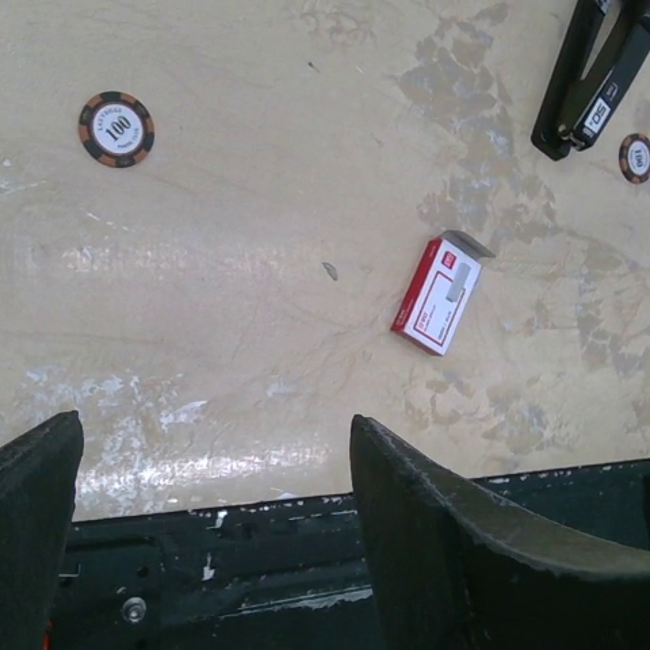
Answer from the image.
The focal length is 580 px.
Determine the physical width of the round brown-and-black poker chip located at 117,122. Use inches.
1.6in
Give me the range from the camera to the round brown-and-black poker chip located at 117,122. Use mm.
308mm
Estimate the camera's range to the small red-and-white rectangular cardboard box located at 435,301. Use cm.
37.6cm
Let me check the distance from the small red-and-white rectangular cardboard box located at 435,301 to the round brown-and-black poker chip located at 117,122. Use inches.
8.7in
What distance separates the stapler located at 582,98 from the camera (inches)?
15.7in
